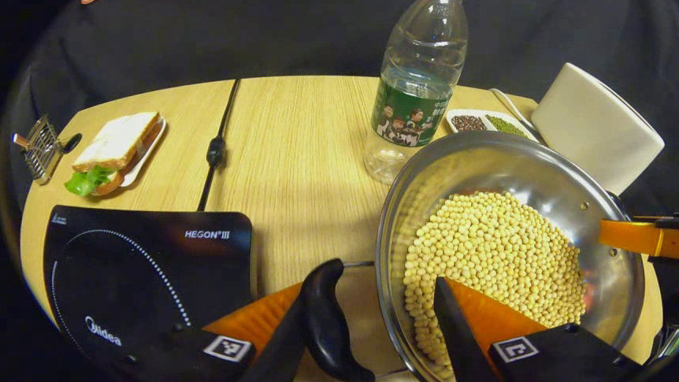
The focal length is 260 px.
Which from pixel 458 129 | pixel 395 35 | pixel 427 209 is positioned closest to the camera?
pixel 395 35

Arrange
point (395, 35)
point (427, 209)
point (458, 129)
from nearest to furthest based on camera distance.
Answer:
point (395, 35), point (427, 209), point (458, 129)

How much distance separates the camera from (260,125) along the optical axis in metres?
0.296

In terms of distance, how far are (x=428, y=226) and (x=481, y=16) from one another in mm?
414

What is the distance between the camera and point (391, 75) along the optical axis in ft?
0.534

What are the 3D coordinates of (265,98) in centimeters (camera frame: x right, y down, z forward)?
(-11.1, -15.0, 33.4)

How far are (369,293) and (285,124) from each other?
23.4 centimetres

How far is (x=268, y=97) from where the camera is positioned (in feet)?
1.101

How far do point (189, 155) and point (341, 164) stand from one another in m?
0.184

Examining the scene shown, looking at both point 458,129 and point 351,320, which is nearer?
point 351,320

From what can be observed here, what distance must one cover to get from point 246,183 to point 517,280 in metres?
0.280

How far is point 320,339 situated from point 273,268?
3.91 inches

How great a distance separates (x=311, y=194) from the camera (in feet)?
0.789

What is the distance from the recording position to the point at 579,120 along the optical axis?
232 millimetres

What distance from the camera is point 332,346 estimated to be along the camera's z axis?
10.1 centimetres

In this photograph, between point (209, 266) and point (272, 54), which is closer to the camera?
point (209, 266)

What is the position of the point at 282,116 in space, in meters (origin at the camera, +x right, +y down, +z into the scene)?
(-0.076, -0.107, 0.308)

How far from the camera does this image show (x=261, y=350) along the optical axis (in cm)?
7.8

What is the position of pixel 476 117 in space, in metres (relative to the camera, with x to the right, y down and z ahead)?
(0.214, -0.130, 0.337)

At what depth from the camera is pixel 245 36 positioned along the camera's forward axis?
0.314m

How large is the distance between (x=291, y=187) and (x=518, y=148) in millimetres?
230

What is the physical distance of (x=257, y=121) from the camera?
0.983 feet

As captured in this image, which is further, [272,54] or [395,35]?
[272,54]
